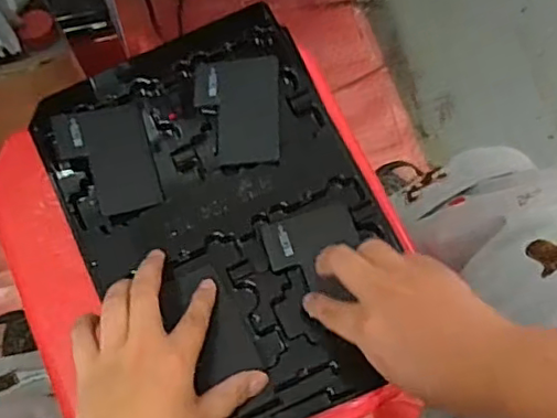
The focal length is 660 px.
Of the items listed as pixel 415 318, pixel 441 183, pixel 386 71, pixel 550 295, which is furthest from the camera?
pixel 386 71

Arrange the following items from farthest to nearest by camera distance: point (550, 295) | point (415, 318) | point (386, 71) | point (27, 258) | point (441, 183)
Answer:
point (386, 71), point (441, 183), point (27, 258), point (550, 295), point (415, 318)

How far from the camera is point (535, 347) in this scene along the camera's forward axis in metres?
0.35

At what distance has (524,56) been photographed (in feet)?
3.79

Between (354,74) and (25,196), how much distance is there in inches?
26.95

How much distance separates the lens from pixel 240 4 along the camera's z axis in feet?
3.68

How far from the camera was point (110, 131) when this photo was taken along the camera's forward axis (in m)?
0.51

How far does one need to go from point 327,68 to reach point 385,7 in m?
0.18

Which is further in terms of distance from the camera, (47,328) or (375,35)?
(375,35)

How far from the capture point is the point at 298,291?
1.583 ft

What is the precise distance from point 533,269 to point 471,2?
0.80 m

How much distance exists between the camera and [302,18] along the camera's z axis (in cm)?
112.2

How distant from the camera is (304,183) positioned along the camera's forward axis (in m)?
0.50

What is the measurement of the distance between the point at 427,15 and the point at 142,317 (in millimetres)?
918

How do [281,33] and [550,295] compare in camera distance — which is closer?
[550,295]

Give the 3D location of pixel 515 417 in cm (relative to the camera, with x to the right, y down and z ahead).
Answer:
(12.3, 10.8, 34.7)

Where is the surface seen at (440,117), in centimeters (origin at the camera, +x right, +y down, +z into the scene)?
(26.3, -14.9, 110.0)

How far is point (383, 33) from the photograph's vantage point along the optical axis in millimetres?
1143

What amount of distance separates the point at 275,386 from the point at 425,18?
869mm

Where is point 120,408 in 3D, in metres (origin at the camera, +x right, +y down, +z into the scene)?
(-0.090, 0.114, 0.369)

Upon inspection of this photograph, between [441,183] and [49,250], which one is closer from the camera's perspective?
[49,250]

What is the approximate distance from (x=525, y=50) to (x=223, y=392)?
37.35 inches

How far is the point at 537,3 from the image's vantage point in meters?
1.17
